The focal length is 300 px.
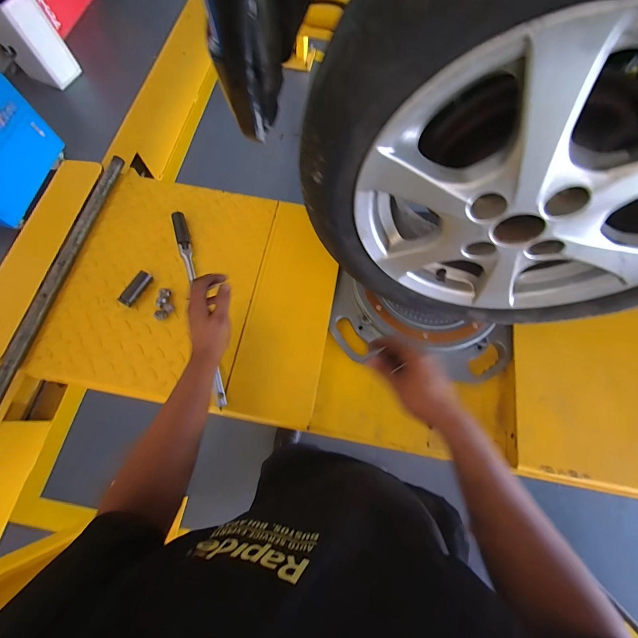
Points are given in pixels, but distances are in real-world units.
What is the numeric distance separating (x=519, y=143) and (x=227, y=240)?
0.551 meters

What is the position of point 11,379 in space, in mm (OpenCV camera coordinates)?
(-569, 113, 562)

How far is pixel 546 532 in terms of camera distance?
1.007ft

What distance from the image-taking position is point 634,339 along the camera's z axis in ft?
2.034

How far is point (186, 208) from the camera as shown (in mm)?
689

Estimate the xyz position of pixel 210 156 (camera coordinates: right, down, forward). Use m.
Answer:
(-0.682, -1.024, 1.914)

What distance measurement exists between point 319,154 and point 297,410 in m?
0.431

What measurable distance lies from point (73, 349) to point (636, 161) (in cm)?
84.8

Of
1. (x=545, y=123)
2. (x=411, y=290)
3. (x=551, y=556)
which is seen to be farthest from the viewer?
(x=411, y=290)

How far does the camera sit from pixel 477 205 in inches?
14.07

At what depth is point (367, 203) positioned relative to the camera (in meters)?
0.394

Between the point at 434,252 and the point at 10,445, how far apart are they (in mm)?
877

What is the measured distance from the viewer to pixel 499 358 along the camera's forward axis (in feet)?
2.108

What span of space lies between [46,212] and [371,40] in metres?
0.823

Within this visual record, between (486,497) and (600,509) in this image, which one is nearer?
(486,497)

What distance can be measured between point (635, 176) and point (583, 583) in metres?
0.380

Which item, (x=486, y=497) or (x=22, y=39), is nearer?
(x=486, y=497)

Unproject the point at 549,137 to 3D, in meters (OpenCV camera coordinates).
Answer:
(0.203, -0.160, 0.268)

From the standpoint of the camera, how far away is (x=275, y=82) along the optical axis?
1.123ft

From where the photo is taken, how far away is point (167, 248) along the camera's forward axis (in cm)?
65.6

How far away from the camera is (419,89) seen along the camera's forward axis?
26.1 cm

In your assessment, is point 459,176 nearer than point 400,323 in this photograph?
Yes

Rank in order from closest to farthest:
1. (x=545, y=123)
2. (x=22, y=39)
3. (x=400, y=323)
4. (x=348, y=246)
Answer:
(x=545, y=123)
(x=348, y=246)
(x=400, y=323)
(x=22, y=39)
